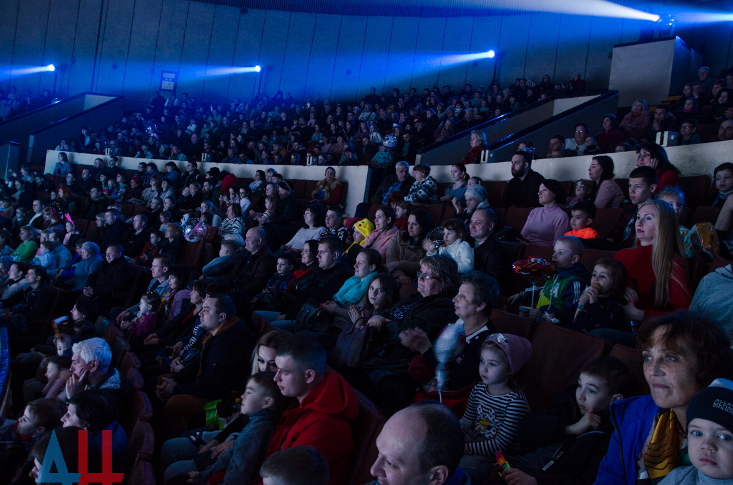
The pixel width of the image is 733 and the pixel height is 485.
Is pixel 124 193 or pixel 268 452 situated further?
pixel 124 193

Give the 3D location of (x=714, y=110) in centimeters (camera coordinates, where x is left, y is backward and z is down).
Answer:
(-383, -623, -145)

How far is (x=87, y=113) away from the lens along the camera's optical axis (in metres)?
13.8

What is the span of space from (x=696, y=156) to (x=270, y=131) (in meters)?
8.99

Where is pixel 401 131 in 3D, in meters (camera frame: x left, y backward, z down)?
(-0.59, -9.53, -1.87)

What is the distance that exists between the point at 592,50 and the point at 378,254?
10.4 metres

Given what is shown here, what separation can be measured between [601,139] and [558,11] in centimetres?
747

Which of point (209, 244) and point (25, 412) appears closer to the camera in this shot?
point (25, 412)

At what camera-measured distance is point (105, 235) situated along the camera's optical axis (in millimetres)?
7000

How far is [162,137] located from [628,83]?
9.66 metres

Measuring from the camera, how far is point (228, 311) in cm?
313

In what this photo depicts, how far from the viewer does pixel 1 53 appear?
1515cm

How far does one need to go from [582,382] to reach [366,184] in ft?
18.5

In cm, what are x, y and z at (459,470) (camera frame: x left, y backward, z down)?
(-23, -139, 56)

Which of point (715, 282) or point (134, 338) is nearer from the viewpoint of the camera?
point (715, 282)

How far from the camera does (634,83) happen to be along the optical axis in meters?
9.86

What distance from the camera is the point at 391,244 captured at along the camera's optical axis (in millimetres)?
4363

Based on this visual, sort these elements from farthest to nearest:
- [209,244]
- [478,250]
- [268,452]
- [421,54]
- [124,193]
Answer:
1. [421,54]
2. [124,193]
3. [209,244]
4. [478,250]
5. [268,452]

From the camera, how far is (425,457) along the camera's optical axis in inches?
51.8

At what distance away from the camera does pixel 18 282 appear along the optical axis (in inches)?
216

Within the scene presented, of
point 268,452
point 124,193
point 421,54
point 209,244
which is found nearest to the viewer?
point 268,452

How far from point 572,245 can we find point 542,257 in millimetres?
777

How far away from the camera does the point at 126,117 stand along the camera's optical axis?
14259 millimetres
